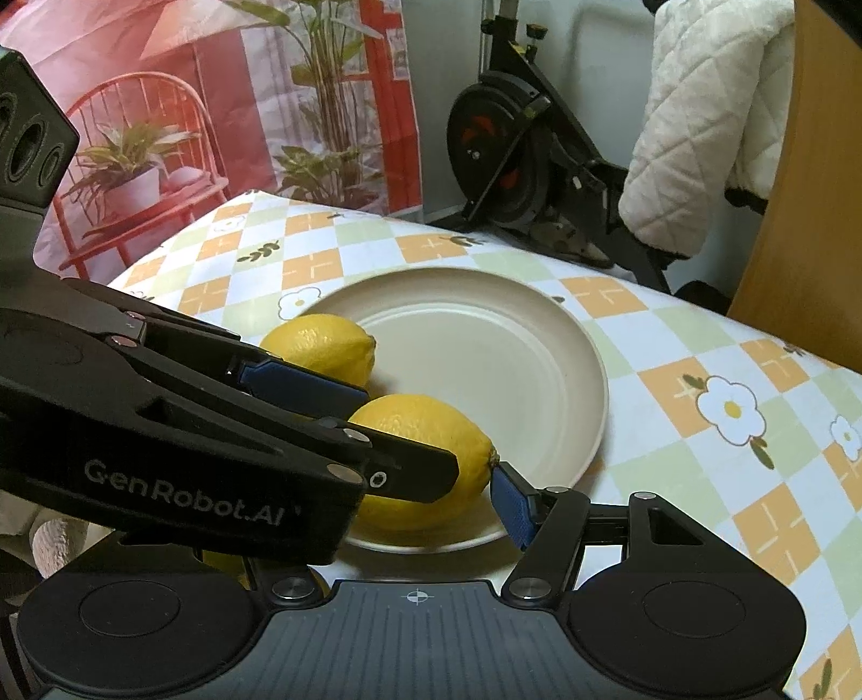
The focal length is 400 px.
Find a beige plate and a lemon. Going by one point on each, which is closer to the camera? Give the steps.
Beige plate: pixel (477, 341), depth ≈ 25.0 cm
Lemon: pixel (324, 343), depth ≈ 19.6 cm
Depths: 19.6 < 25.0
Closer: lemon
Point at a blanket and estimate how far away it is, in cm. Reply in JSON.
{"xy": [699, 125], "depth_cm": 36.2}
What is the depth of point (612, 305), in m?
0.274
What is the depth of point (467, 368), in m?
0.237
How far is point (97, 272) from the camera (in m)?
0.726
